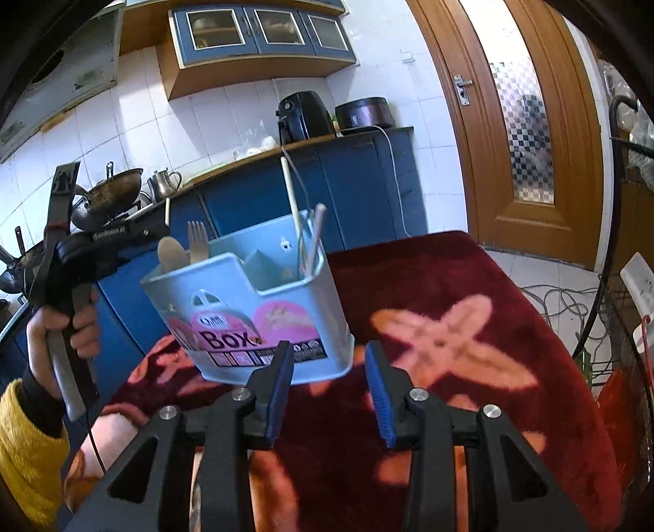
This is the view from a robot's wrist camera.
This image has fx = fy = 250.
For the log: distance between the surface at (508,375) and the dark red patterned cloth at (470,287) in m? Use a full sentence. -> In the real scene, the surface at (508,375) and the dark red patterned cloth at (470,287) are separated by 0.14 m, point to point.
For the wooden fork at (198,242) and the pale blue utensil box at (262,311), whose distance to the camera is larger? Use a full sentence. -> Seen from the camera, of the wooden fork at (198,242) and the pale blue utensil box at (262,311) the further one is the wooden fork.
What is the distance between the camera and the wooden spoon at (172,254) in m? Use a full sentence. -> The camera depth at the wooden spoon at (172,254) is 0.18 m.
Find the distance between the dark red patterned cloth at (470,287) and the camera. In m, please. Use a full sentence. -> In camera coordinates, the dark red patterned cloth at (470,287) has a depth of 0.27 m.
Tell me the distance from the camera to the surface at (310,216). In m, please. Use a full sentence. -> The camera is separated from the surface at (310,216) by 0.20 m.
depth from camera for the surface at (495,362)
In m, please. Use a full sentence. -> From where the picture was taken, the surface at (495,362) is about 0.17 m away.
Which one is closer to the lens, the surface at (131,293) or the surface at (508,375), in this image? Use a full sentence. -> Between the surface at (508,375) and the surface at (131,293), the nearer to the camera turns out to be the surface at (508,375).
what depth is the surface at (500,242) at
In m, please. Use a full sentence. -> The z-distance from the camera to the surface at (500,242) is 1.22 m.
